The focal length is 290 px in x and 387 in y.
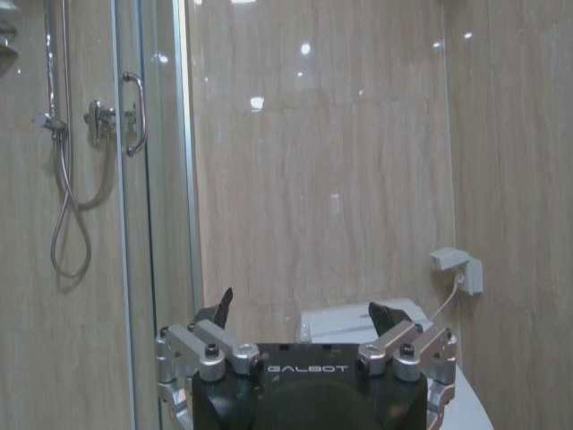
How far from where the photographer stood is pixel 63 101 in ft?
3.57

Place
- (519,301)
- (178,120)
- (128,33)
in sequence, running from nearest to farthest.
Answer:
1. (128,33)
2. (519,301)
3. (178,120)

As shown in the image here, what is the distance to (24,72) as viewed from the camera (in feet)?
3.77

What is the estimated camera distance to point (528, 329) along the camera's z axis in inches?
34.88

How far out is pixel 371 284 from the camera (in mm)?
1177

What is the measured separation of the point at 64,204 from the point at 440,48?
1597 mm

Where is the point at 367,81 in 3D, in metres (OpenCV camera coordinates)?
(0.335, -0.425, 1.207)

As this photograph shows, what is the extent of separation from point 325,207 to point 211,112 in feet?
1.80

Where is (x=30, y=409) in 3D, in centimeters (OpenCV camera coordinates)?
(-94.9, 53.8, 107.9)

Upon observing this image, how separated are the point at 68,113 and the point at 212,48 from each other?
0.58 meters

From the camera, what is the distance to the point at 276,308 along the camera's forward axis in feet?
3.79

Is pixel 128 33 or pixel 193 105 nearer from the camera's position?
pixel 128 33

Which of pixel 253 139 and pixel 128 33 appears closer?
pixel 128 33

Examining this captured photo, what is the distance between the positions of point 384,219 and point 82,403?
4.208 ft

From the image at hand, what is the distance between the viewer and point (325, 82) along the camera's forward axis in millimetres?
1202

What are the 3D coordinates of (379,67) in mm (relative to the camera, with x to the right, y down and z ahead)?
(385, -468, 1210)

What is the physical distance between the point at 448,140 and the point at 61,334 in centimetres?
164.3

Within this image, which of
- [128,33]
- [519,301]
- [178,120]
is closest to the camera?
[128,33]

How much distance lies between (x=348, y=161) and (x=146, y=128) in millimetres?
760

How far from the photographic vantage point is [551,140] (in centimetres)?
78.5

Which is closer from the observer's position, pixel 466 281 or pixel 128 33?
pixel 128 33

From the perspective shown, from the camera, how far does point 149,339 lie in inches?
28.84

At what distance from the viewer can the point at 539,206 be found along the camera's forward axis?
0.83 m
